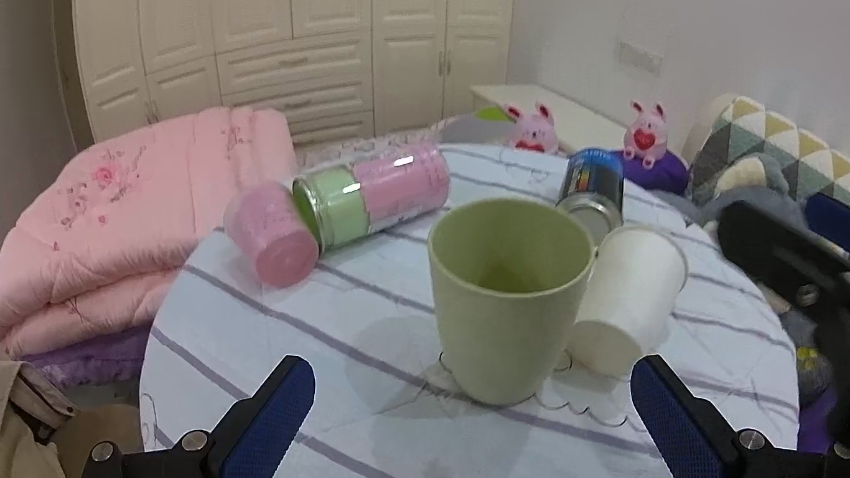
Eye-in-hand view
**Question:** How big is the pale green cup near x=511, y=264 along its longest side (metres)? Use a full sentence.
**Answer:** Judging from the image, the pale green cup near x=511, y=264 is about 0.112 metres long.

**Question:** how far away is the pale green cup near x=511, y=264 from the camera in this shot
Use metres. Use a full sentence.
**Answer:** Measured from the camera, the pale green cup near x=511, y=264 is 0.228 metres away.

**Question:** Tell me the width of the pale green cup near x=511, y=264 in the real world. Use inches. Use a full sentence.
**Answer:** The real-world width of the pale green cup near x=511, y=264 is close to 2.7 inches.

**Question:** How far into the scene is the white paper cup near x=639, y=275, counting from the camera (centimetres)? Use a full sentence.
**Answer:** The distance from the camera to the white paper cup near x=639, y=275 is 22.9 centimetres.

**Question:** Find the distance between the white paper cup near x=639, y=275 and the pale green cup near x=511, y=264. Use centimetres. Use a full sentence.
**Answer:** The pale green cup near x=511, y=264 lies at a distance from the white paper cup near x=639, y=275 of about 8.4 centimetres.

